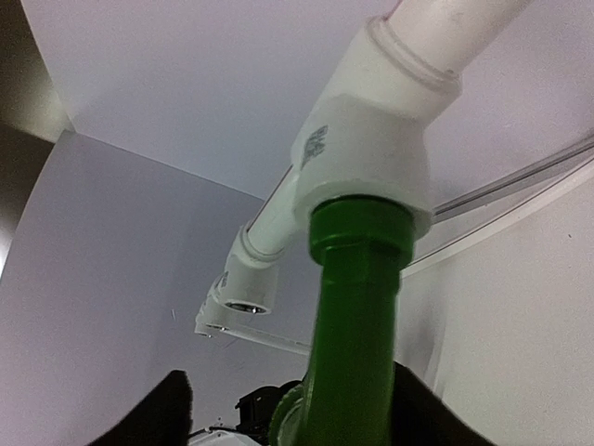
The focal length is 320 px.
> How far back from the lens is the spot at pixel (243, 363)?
It's 77.9 centimeters away.
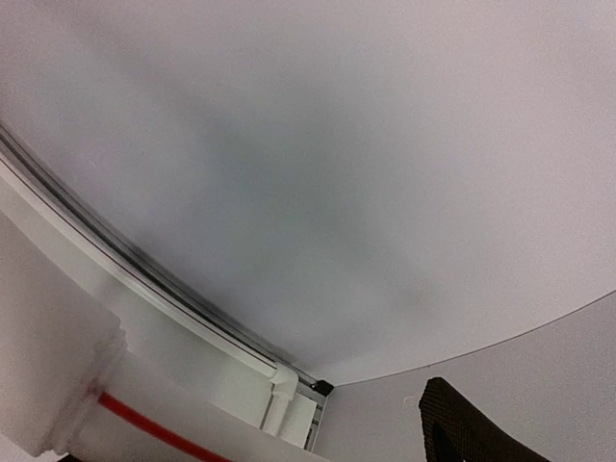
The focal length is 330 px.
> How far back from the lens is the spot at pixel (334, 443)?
It's 46.5 centimeters away.
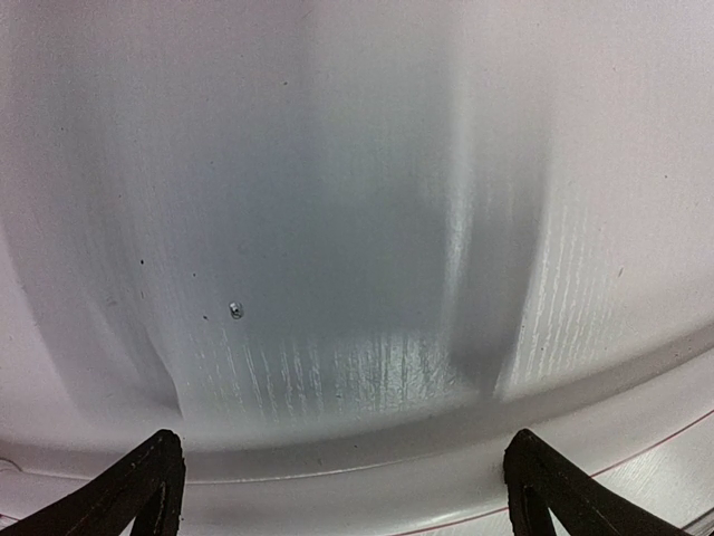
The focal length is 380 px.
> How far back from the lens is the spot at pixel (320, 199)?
It's 8.2 centimeters away.
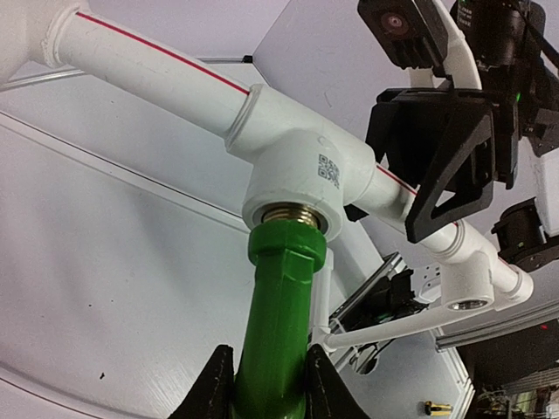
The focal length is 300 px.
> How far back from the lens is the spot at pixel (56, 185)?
It's 40.7 centimeters away.
